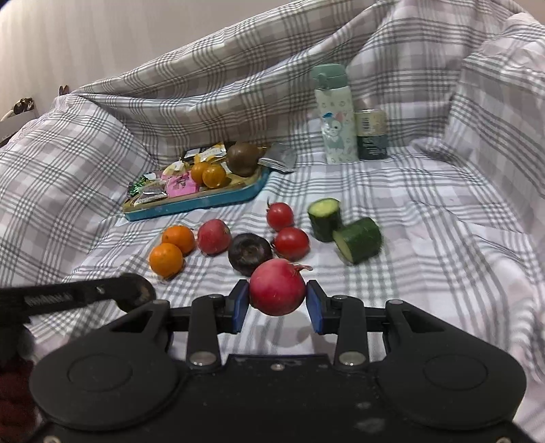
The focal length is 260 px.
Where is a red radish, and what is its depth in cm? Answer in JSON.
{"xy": [277, 288], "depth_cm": 12.7}
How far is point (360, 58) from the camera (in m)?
0.38
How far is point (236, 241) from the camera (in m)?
0.26
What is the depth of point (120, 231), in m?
0.42
